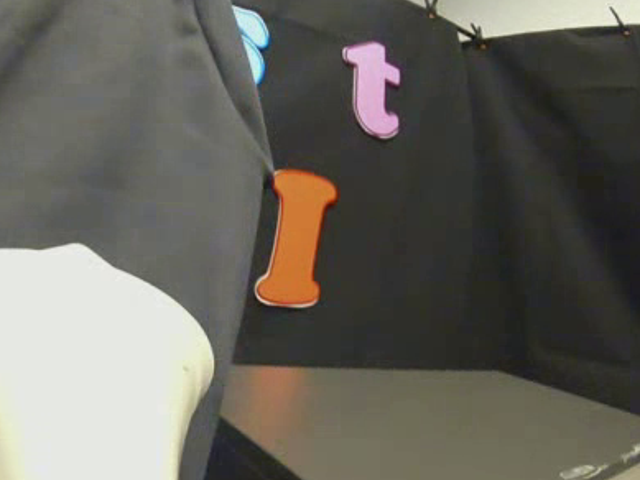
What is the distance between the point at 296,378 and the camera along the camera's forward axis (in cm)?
53.3

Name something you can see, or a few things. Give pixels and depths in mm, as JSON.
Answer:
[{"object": "cream garment steamer", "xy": [63, 454], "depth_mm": 95}]

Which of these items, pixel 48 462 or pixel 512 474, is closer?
pixel 48 462

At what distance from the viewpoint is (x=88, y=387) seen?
4.28 inches

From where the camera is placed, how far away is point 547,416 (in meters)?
0.56

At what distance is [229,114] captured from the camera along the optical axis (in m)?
0.32

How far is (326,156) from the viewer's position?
1250 millimetres

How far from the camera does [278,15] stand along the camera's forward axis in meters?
1.22

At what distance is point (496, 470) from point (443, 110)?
4.358 ft

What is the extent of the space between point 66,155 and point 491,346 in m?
1.43

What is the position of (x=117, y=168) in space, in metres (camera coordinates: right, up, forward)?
(-0.105, 0.046, 0.275)

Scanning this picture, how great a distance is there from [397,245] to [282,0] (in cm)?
73.7

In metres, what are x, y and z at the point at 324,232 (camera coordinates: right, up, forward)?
(0.012, 0.019, 1.242)

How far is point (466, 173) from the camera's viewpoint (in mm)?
1538

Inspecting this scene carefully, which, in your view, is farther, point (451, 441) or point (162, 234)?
point (451, 441)

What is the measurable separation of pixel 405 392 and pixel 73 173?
1.454ft

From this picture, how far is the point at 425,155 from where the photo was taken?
144.3 centimetres

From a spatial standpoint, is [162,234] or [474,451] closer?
[162,234]
